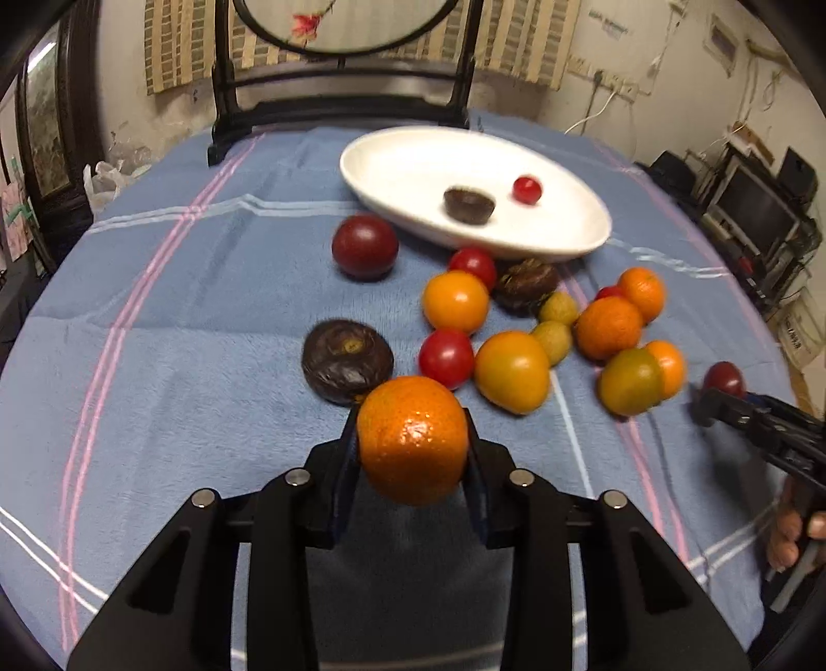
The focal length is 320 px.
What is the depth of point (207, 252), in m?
0.202
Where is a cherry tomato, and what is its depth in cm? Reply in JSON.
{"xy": [527, 190], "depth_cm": 26.6}
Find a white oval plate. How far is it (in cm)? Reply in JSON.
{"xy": [362, 171], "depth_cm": 26.3}
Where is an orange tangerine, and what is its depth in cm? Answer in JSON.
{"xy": [413, 449], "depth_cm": 9.2}
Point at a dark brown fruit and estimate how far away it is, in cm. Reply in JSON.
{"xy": [470, 205], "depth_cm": 22.6}
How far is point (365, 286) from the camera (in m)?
0.198
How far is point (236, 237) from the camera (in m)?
0.215
